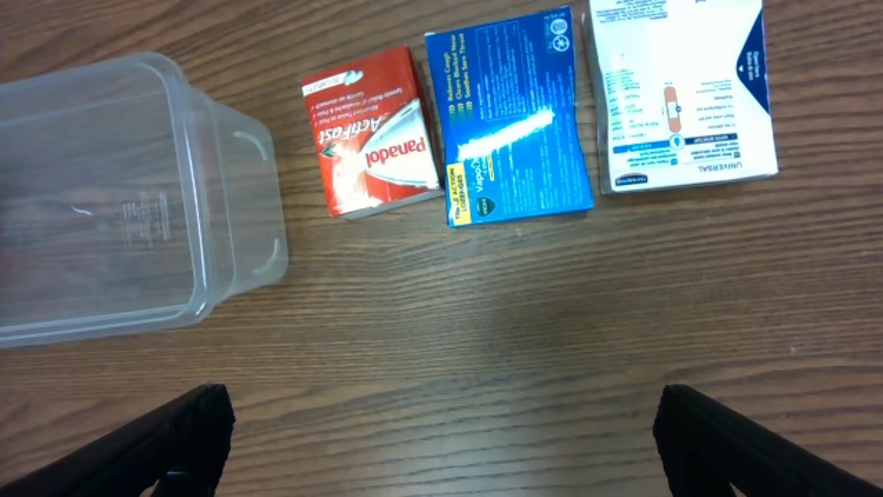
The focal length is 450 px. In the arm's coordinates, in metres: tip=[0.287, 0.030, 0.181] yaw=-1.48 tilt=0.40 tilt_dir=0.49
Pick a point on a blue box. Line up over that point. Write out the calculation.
Blue box: pixel (501, 62)
Spot straight below the gripper: (489, 284)
Gap right in the picture ≈ 0.008 m
Gap up in the picture ≈ 0.128 m
Picture right, in the arm's axes = (cos(yaw), sin(yaw)) = (cos(-1.48), sin(-1.48)) = (0.091, -0.996)
Picture up, in the arm's axes = (-sin(yaw), cos(yaw)) = (0.996, 0.091)
Move = gap right × picture right + gap up × picture up = 0.008 × (0.091, -0.996) + 0.128 × (0.996, 0.091) = (0.128, 0.004) m
Target = tip + move = (0.287, 0.030) + (0.128, 0.004) = (0.415, 0.034) m
Length of the move = √(0.128² + 0.004²) = 0.128 m
Already lined up (within 0.02 m)? 0.128 ≥ 0.02, so no
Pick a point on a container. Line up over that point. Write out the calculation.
Container: pixel (142, 225)
Spot straight below the gripper: (489, 284)
Gap right in the picture ≈ -0.258 m
Gap up in the picture ≈ 0.036 m
Picture right, in the arm's axes = (cos(yaw), sin(yaw)) = (cos(-1.48), sin(-1.48)) = (0.091, -0.996)
Picture up, in the arm's axes = (-sin(yaw), cos(yaw)) = (0.996, 0.091)
Move = gap right × picture right + gap up × picture up = -0.258 × (0.091, -0.996) + 0.036 × (0.996, 0.091) = (0.012, 0.260) m
Target = tip + move = (0.287, 0.030) + (0.012, 0.260) = (0.299, 0.290) m
Length of the move = √(0.012² + 0.260²) = 0.260 m
Already lined up (within 0.02 m)? 0.260 ≥ 0.02, so no
